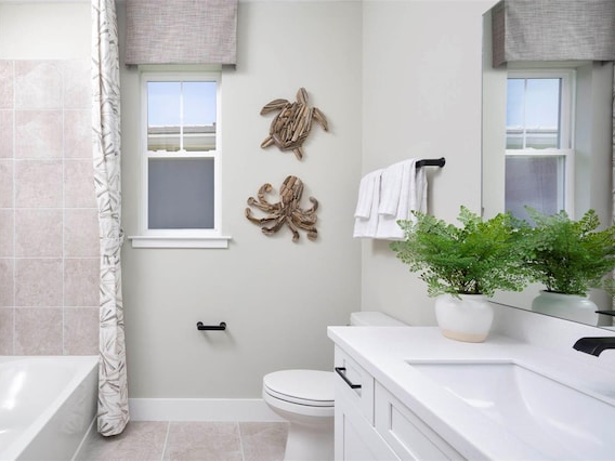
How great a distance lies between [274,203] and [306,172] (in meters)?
0.29

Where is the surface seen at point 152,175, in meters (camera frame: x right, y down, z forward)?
(-1.02, -0.36, 2.51)

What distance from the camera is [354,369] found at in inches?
42.8

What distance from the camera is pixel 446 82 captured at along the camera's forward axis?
5.15 feet

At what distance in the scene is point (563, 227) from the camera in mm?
1008

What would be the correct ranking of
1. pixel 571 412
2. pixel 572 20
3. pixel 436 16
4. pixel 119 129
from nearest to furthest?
pixel 571 412 → pixel 572 20 → pixel 436 16 → pixel 119 129

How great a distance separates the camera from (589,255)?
95 centimetres

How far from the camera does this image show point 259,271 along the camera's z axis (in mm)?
2461

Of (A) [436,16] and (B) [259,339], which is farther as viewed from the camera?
(B) [259,339]

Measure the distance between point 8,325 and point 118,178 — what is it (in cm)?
116

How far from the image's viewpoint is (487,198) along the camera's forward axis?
4.28ft

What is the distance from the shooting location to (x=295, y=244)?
97.5 inches

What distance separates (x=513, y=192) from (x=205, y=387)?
2.11 meters

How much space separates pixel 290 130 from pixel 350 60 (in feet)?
2.01

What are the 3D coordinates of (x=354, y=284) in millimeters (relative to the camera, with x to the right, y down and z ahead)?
(307, 350, 2522)

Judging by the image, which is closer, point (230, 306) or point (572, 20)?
point (572, 20)

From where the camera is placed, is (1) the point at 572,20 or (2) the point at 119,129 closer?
(1) the point at 572,20

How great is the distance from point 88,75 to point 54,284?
133cm

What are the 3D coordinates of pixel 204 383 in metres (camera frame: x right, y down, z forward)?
(-0.66, 0.97, 2.43)

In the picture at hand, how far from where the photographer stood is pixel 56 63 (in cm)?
237

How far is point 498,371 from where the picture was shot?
98cm

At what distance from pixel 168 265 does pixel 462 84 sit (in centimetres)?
191

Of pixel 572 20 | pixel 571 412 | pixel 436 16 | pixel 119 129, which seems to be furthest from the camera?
pixel 119 129
